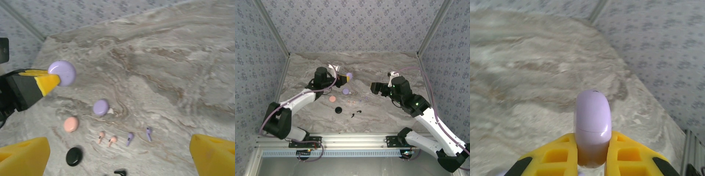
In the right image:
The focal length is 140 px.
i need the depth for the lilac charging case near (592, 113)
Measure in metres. 0.078m.
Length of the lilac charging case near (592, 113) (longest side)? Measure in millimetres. 44mm.
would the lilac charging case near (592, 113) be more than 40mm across No.
